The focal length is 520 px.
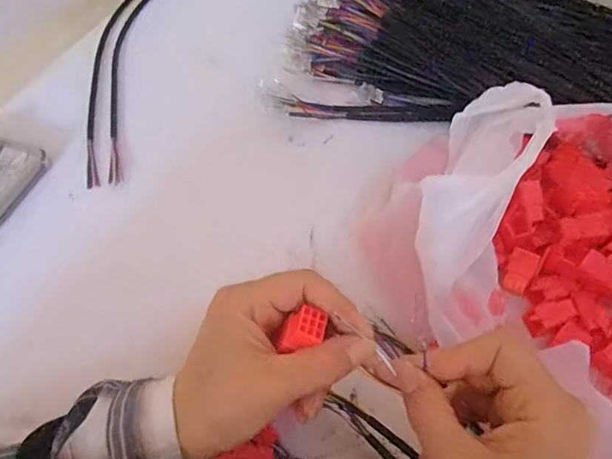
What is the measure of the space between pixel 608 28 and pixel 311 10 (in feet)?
0.884

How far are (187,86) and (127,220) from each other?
0.470 feet

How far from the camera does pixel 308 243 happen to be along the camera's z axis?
394 millimetres

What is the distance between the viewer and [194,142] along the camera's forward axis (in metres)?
0.440

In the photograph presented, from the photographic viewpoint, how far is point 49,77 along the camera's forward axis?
48.4cm

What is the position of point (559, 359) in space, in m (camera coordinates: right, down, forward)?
(0.150, 0.077, 0.301)

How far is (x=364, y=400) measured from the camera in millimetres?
333

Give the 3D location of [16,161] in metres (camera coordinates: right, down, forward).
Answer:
(-0.228, -0.053, 0.416)

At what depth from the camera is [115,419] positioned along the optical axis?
251mm

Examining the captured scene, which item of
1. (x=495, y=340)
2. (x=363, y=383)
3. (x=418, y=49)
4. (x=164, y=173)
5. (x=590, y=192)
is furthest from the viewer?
(x=418, y=49)

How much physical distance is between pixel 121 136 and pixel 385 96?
231 mm

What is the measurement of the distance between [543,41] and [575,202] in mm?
191

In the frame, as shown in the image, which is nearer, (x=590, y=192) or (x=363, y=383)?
(x=363, y=383)

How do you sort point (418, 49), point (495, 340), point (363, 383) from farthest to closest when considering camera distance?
1. point (418, 49)
2. point (363, 383)
3. point (495, 340)

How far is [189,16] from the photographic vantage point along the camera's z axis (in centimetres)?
52.3

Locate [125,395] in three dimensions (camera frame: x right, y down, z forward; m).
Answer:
(-0.091, 0.085, 0.261)

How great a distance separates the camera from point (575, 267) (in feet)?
1.166

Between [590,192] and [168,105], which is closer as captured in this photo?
[590,192]

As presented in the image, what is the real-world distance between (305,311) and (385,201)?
16.0cm

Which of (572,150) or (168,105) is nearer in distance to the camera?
(572,150)

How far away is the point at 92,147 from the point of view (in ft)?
1.435

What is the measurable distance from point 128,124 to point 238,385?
0.294 metres

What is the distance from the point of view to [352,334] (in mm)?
247
